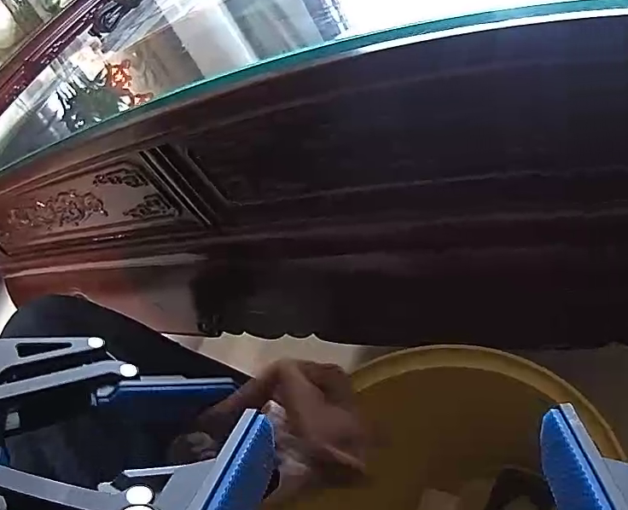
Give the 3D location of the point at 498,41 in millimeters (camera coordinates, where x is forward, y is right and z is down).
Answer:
(203, 76, -94)

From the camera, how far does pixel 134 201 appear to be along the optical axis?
0.438 meters

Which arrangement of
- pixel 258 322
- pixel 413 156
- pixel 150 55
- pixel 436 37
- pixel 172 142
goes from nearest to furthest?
1. pixel 436 37
2. pixel 413 156
3. pixel 172 142
4. pixel 150 55
5. pixel 258 322

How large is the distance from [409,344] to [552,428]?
1.027 ft

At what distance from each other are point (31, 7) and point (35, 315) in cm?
244.5

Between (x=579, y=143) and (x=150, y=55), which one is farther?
(x=150, y=55)

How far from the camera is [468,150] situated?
274 mm

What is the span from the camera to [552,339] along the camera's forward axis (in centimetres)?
34.3

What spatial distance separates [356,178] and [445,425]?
0.864 ft

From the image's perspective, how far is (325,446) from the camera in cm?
17.7

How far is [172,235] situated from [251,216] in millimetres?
102

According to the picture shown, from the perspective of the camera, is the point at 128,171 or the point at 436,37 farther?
the point at 128,171

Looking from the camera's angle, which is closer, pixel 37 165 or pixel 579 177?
pixel 579 177

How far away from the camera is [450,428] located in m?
0.461

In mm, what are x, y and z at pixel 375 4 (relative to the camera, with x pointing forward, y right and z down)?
(249, 28, -130)

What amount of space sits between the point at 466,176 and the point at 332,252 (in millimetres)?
121

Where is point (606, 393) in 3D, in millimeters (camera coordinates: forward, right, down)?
(529, 339, 163)

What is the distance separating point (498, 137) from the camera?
0.259 meters

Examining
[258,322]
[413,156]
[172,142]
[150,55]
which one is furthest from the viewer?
[258,322]

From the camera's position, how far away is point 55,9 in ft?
6.893

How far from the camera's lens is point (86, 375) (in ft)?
0.626

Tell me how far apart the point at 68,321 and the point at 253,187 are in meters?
0.177

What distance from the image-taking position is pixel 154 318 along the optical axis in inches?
22.52
